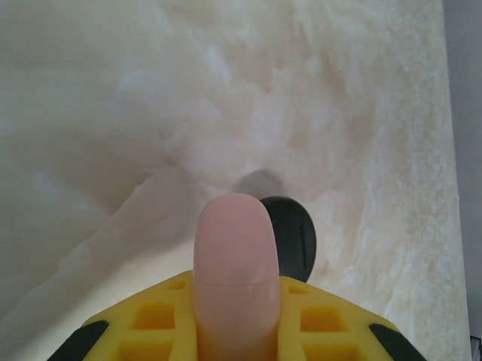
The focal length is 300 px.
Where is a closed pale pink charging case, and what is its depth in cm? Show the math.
Location: (229, 241)
Edge pixels: (193, 278), (278, 276)
Size in the image = √((278 - 193)² + (278 - 276)²) = 85 px
True size ≈ 1.9 cm
Depth = focal length × true size / size in the image = 300 × 1.9 / 85 = 6.7 cm
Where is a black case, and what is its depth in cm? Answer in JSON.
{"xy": [292, 235], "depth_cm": 13.7}
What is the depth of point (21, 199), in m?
0.084
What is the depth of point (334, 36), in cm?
20.5
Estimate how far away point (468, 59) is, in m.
0.453
